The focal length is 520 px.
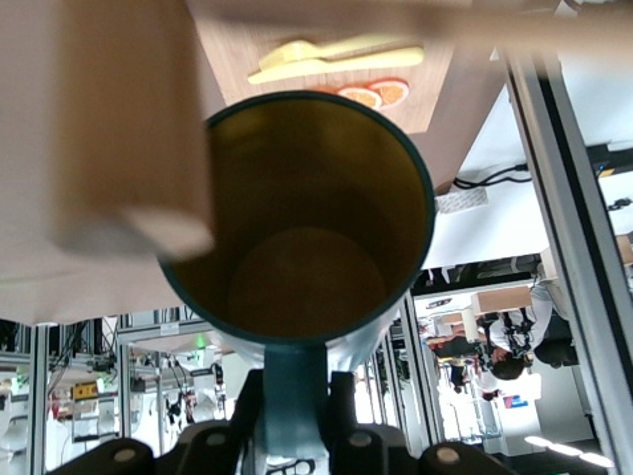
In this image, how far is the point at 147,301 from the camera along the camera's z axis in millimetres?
1540

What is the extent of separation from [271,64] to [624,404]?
413 millimetres

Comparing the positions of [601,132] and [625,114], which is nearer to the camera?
[625,114]

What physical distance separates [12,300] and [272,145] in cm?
136.7

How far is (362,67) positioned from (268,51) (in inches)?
3.78

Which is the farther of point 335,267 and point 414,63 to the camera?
point 414,63

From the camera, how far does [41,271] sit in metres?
1.101

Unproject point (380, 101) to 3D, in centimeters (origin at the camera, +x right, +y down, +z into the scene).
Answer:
(7.1, -15.2, 56.8)

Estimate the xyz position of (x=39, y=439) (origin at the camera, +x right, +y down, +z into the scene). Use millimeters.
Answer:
(-879, 641, 1662)

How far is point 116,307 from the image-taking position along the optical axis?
154.5 centimetres

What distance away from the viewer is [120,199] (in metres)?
0.121

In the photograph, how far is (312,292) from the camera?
8.19 inches

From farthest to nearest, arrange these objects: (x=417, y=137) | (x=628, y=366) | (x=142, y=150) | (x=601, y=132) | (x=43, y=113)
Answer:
(x=601, y=132)
(x=417, y=137)
(x=43, y=113)
(x=628, y=366)
(x=142, y=150)

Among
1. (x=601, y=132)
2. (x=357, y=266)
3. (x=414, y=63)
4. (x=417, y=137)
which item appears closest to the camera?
(x=357, y=266)

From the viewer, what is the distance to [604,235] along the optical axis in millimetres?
426

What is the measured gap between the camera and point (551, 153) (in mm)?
451

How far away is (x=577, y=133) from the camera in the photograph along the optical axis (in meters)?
0.455

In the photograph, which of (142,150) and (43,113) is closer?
(142,150)

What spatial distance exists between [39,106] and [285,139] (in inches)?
18.47

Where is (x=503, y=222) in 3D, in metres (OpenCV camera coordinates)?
(0.454, -0.037, 1.232)

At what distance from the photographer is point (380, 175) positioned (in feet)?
0.567

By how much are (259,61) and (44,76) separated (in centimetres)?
20.5

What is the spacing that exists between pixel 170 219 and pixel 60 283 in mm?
1229
